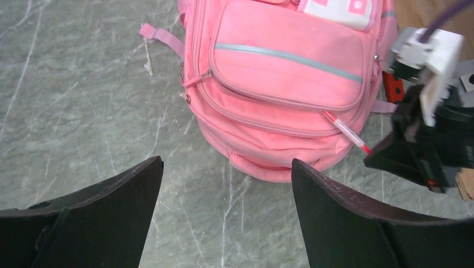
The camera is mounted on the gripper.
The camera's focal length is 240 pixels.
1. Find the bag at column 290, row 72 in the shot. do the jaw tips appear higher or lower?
Lower
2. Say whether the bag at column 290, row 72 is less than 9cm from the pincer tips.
No
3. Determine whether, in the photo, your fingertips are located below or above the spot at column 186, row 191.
Above
